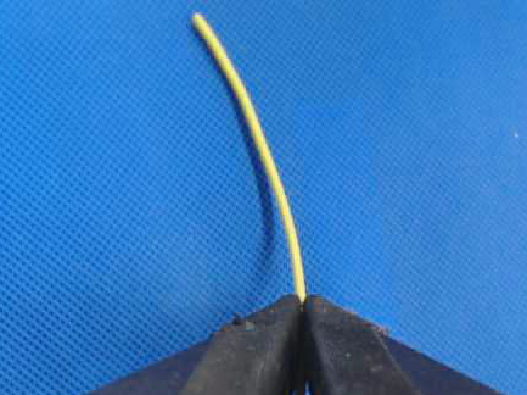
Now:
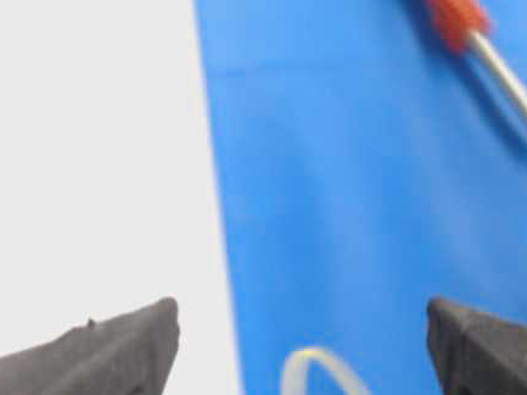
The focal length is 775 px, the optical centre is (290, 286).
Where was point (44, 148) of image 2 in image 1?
out of view
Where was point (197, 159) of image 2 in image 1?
out of view
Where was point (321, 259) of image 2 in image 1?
out of view
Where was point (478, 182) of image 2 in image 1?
out of view
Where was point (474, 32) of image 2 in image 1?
out of view
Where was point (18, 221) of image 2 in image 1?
out of view
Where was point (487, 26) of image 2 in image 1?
out of view
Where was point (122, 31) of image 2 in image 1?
out of view
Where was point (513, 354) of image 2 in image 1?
on the gripper
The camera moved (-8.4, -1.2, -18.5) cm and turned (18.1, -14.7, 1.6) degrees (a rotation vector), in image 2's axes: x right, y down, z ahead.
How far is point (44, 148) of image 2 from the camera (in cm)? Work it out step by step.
Same point in image 1: out of view, so can't triangulate
Depth by eye ≈ 39.8 cm
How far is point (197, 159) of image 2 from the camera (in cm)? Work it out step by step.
Same point in image 1: out of view, so can't triangulate
Depth by eye ≈ 40.2 cm
